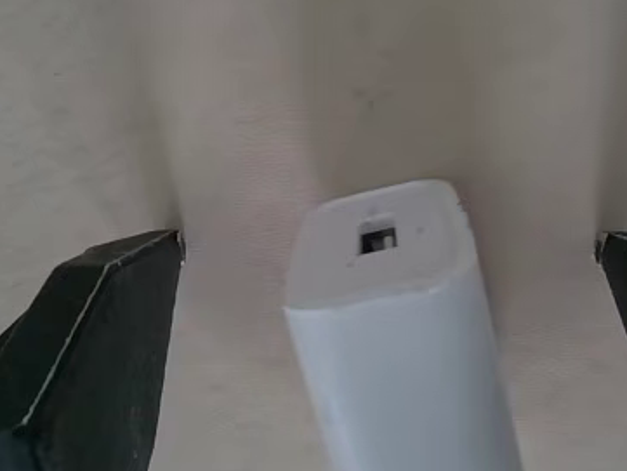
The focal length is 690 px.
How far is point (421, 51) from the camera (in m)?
0.098
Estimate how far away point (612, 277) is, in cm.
9.7
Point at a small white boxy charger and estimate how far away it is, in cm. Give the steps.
Position in the image: (400, 357)
Edge pixels: (314, 409), (497, 368)
Size in pixels = sqrt((497 - 314)**2 + (409 - 368)**2) = 188 px
Real size ~ 2.3 cm
Depth = focal length * real size / size in pixels = 690 * 2.3 / 188 = 8.4 cm
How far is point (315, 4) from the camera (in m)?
0.096
